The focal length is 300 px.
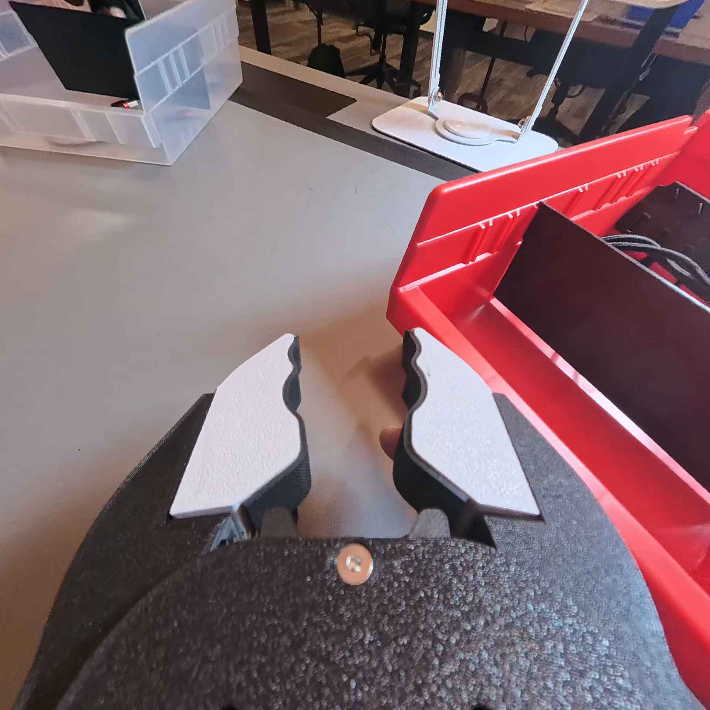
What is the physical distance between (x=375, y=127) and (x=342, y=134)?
0.159 ft

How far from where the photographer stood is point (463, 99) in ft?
5.429

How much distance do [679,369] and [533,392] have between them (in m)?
0.069

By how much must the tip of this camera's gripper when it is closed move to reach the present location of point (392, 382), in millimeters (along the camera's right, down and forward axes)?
(25, 27, 53)

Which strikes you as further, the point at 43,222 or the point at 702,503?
the point at 43,222

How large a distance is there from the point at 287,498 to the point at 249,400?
0.031 metres

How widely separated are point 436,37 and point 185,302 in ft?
1.424

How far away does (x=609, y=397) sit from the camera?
19.3 cm

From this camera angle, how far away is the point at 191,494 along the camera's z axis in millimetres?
64

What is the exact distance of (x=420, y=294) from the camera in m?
0.167

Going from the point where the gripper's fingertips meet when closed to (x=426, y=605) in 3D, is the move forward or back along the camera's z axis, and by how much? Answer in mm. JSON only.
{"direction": "back", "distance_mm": 99}

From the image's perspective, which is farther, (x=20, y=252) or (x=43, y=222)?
(x=43, y=222)

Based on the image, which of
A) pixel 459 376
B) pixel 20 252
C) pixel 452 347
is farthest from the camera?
pixel 20 252

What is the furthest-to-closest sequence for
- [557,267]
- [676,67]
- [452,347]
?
[676,67] → [557,267] → [452,347]

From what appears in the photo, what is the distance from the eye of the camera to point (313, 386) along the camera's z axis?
7.57 inches

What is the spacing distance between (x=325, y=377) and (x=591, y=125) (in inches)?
52.68

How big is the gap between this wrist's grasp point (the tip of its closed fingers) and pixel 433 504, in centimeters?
8.9

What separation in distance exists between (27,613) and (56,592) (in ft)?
0.035

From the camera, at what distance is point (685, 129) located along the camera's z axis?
8.54 inches

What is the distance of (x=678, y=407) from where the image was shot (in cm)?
16.5

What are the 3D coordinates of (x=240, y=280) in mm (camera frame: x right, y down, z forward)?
(-91, -59, 238)

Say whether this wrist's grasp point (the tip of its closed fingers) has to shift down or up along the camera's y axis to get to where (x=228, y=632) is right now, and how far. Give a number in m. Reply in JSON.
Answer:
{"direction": "down", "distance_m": 0.048}

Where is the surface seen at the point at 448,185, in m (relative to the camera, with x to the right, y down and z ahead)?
(0.042, -0.076, 0.133)

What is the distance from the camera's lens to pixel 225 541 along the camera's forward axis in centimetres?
5.9

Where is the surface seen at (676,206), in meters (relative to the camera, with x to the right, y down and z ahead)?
(0.251, -0.116, 0.233)

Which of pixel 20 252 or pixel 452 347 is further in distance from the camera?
pixel 20 252

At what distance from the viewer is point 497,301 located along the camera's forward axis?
240 mm
